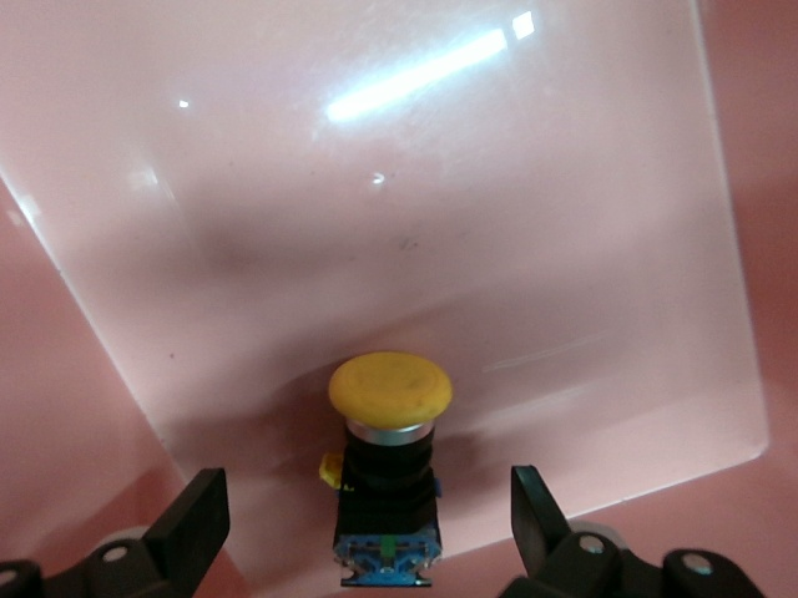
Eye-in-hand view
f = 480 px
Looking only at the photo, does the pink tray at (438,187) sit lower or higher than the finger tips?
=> The pink tray at (438,187) is higher in the photo.
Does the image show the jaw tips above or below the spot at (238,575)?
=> The jaw tips appear above the spot at (238,575) in the image.
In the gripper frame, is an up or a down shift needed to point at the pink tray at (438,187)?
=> Move the gripper up.
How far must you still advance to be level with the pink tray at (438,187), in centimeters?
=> About 0.6 cm.
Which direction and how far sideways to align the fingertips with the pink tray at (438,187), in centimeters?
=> It's 2.3 cm right.
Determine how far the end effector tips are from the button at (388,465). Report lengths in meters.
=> I'd put it at 0.012 m.
